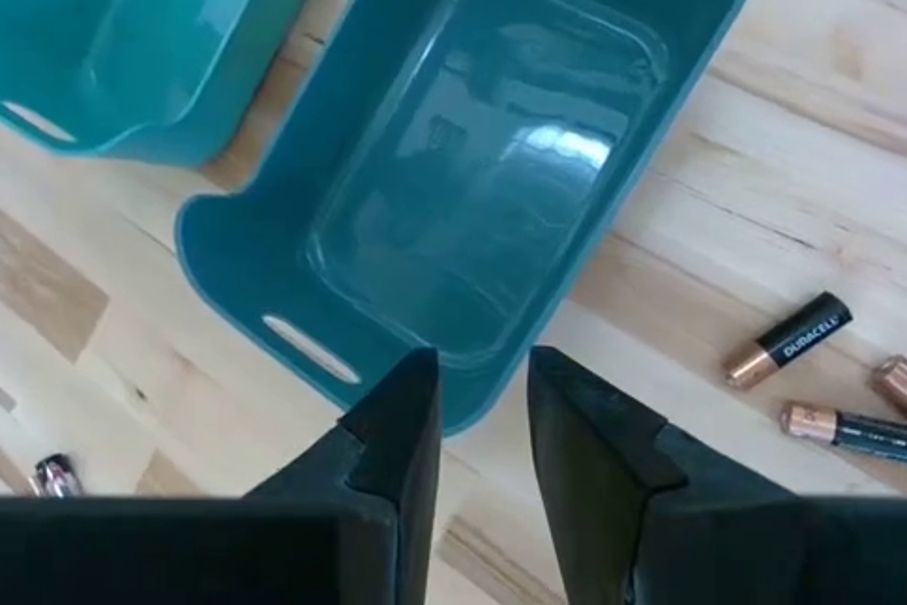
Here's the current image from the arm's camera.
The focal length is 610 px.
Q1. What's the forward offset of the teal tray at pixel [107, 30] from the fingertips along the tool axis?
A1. Approx. 28.8 centimeters.

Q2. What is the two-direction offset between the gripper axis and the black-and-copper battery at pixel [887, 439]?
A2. Right 15.6 centimeters, down 7.6 centimeters.

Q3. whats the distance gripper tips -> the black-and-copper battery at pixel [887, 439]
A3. Approx. 19.4 centimeters.

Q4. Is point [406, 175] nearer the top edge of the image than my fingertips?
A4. Yes.

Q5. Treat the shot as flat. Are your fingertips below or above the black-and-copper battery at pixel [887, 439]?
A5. Above.

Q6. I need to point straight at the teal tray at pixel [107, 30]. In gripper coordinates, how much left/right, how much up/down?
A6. Left 19.6 centimeters, up 6.4 centimeters.

